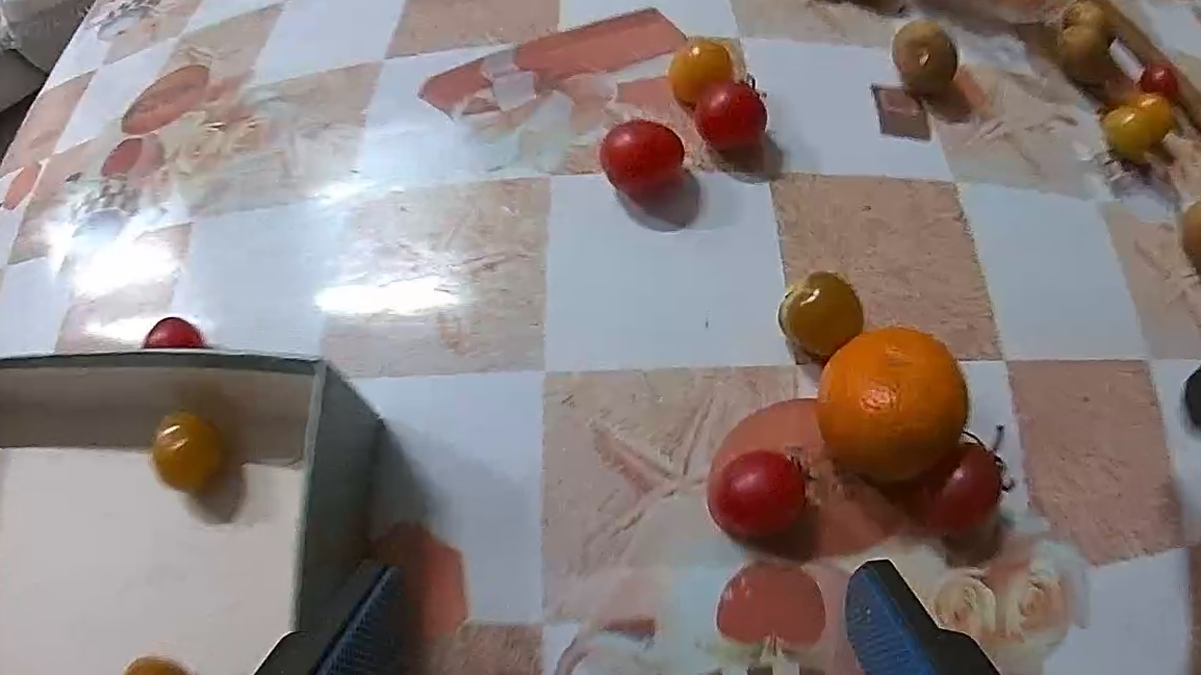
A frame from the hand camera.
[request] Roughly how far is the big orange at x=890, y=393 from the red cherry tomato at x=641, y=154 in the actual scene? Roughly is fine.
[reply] I get 9 cm.
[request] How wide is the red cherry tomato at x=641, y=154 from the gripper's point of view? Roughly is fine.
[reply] Somewhere near 2 cm.
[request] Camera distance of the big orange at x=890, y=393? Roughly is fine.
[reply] The big orange at x=890, y=393 sits about 13 cm away.
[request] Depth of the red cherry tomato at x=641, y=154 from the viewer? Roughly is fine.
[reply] Around 17 cm.
